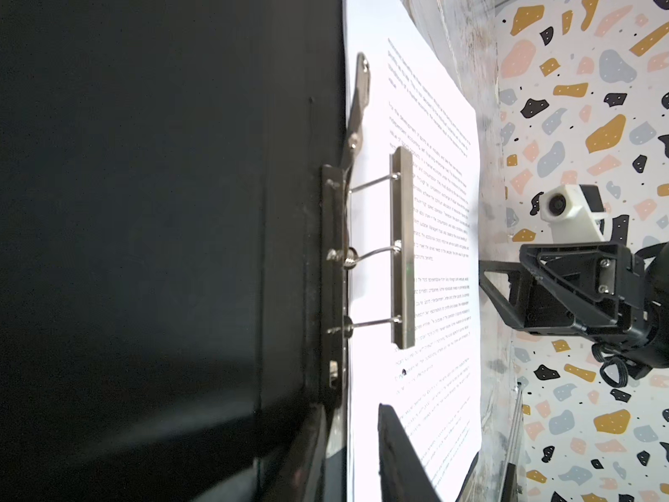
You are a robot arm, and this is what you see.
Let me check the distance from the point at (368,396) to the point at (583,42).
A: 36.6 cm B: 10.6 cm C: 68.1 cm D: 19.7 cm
C: 68.1 cm
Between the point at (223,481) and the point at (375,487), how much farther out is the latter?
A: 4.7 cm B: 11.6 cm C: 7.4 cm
A: 4.7 cm
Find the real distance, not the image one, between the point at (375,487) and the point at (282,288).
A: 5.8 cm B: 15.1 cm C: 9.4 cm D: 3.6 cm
C: 9.4 cm
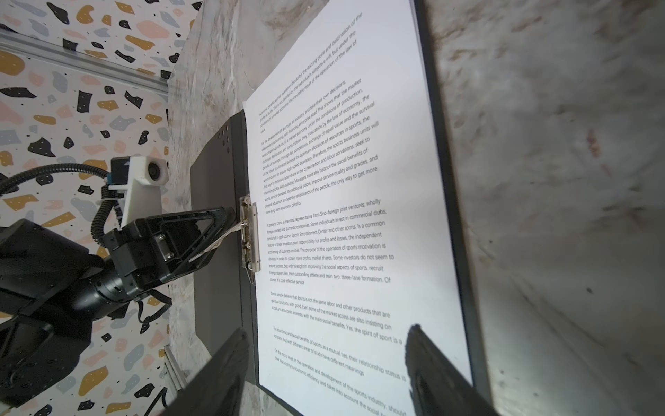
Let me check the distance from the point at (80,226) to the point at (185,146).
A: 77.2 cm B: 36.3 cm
B: 36.3 cm
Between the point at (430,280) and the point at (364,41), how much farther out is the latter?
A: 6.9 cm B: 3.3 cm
B: 3.3 cm
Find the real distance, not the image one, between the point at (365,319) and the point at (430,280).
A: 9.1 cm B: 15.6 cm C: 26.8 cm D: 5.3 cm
D: 5.3 cm
